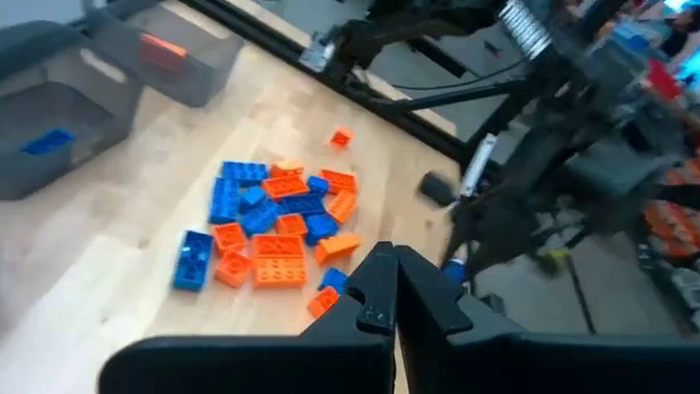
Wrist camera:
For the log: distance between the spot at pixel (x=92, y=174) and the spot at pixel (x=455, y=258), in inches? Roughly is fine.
18 in
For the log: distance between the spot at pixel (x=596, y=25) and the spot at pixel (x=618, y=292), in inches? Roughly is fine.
111 in
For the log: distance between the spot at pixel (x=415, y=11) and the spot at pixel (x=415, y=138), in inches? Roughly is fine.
13 in
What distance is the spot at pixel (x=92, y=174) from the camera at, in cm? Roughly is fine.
44 cm
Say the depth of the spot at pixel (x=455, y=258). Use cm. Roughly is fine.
45 cm
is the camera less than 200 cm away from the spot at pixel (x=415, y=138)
yes
